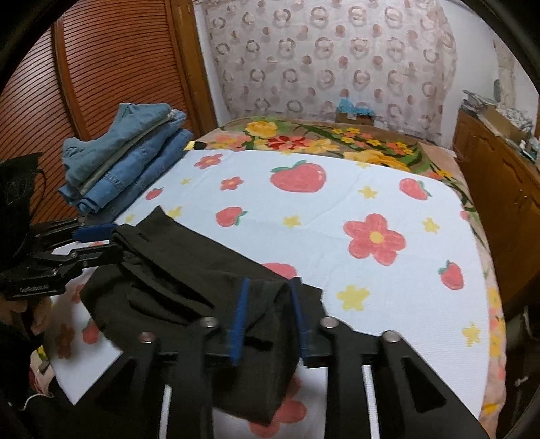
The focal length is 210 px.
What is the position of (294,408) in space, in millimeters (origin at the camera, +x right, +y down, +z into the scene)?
(18, 125, 116)

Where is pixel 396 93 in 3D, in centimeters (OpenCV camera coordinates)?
(104.2, -115.4, 126.7)

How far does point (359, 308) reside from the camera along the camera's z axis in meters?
0.161

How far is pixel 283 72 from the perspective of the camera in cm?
150.5

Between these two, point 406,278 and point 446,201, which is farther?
point 446,201

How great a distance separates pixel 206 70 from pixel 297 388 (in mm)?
2271

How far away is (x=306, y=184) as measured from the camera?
0.936 feet

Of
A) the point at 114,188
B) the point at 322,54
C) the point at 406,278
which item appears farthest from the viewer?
the point at 322,54

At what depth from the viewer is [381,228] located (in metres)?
0.217

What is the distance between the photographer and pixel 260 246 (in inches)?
8.76

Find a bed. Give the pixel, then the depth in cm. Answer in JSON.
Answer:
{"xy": [421, 297], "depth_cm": 15.5}

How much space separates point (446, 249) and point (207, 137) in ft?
4.253

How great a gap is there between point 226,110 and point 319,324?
2.366m

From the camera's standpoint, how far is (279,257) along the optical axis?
0.209 metres

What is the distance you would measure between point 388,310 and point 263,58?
2068 mm

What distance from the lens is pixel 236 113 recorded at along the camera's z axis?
1.975 metres

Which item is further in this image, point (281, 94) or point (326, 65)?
point (281, 94)

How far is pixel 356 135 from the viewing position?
105.4 centimetres
